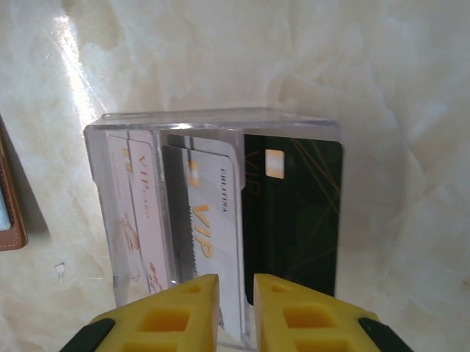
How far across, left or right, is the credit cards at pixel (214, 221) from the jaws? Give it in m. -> For the credit cards at pixel (214, 221): 0.009 meters to the left.
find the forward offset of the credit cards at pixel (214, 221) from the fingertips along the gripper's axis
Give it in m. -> 0.035 meters in the pointing direction.
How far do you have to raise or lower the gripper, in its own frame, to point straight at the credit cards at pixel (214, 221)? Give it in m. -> 0.003 meters up.
